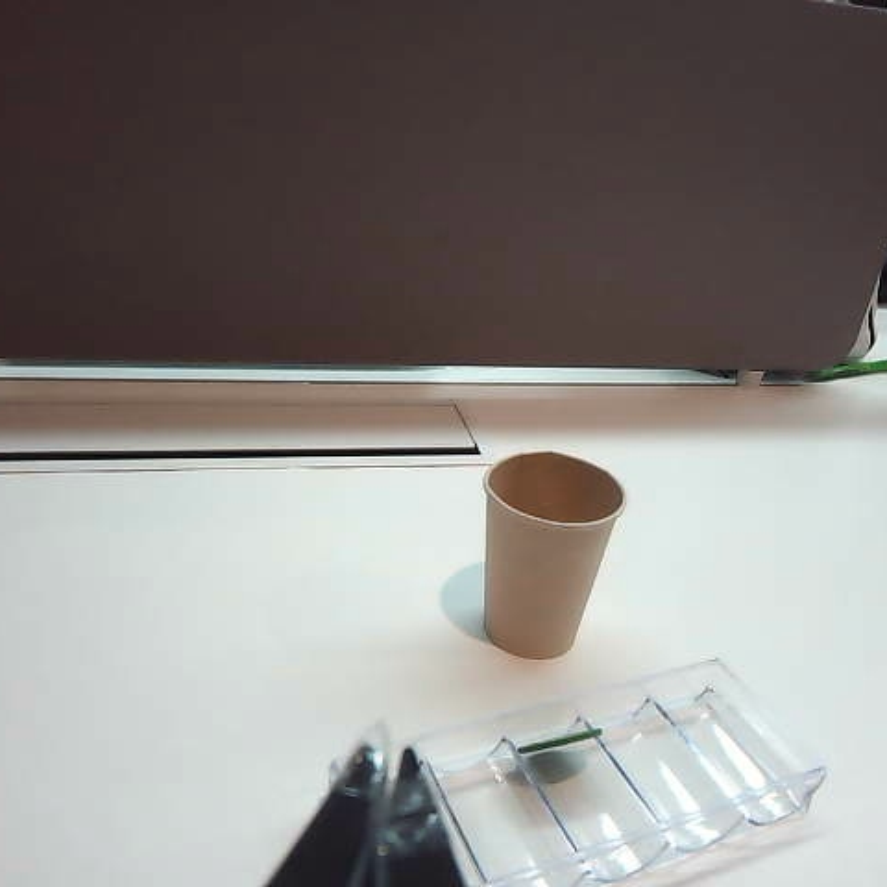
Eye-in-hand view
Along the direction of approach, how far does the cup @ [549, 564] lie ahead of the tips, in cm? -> around 26.5 centimeters
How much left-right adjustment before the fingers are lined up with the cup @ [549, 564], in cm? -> right 4.8 centimeters
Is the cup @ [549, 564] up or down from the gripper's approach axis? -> down
